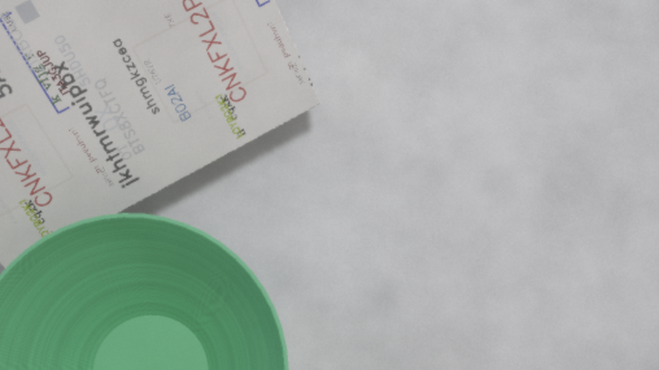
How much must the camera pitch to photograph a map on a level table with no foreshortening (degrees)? 12
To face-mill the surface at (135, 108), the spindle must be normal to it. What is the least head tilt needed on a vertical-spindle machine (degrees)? 36
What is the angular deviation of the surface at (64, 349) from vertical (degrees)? 37
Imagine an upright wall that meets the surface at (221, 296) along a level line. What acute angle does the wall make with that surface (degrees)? 33
